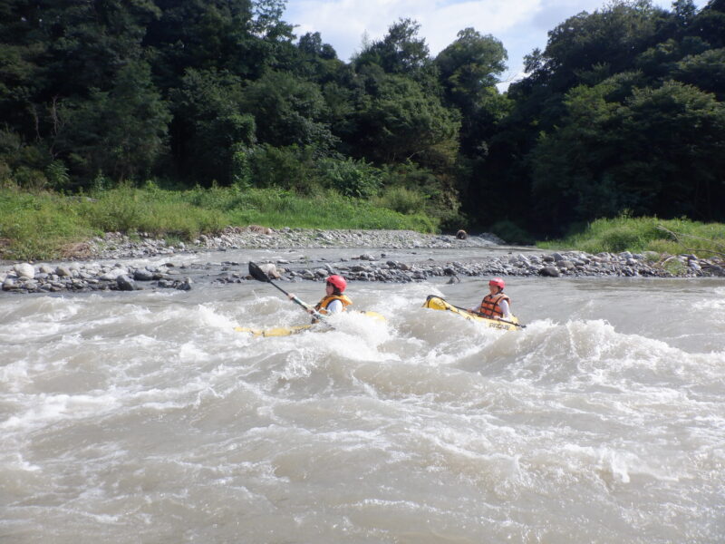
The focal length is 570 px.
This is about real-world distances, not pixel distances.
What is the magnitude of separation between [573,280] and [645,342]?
237 inches

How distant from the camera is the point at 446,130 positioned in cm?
3061

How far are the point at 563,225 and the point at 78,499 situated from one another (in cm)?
2732

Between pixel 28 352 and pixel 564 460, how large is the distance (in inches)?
205

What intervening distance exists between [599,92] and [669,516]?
2470cm

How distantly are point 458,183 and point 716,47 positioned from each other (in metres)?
13.1

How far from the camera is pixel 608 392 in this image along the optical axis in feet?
16.1

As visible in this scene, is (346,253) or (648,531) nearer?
(648,531)

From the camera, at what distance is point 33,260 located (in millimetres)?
12312

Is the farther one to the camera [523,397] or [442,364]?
[442,364]

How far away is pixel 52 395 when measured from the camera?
185 inches

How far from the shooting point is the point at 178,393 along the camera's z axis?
4.79m

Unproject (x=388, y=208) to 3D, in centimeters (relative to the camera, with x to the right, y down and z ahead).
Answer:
(116, -283, 2577)

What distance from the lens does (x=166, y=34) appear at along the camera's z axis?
1223 inches

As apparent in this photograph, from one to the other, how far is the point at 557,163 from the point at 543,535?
24928 millimetres

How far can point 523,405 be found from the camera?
454 centimetres

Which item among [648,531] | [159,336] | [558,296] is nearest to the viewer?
[648,531]

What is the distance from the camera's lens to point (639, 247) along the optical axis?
1540 cm

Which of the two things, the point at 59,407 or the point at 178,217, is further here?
the point at 178,217

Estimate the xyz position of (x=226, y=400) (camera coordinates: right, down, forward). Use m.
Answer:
(-1.10, 1.03, 4.62)

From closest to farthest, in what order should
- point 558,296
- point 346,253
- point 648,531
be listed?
1. point 648,531
2. point 558,296
3. point 346,253

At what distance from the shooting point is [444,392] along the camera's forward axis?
4863 mm

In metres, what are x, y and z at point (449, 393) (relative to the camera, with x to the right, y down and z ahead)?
(0.73, 1.03, 4.83)
